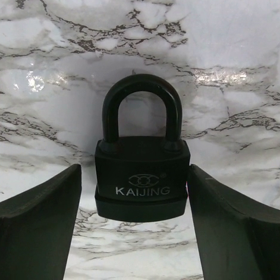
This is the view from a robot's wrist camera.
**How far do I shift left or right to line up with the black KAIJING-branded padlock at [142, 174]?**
Approximately 0.5 cm right.

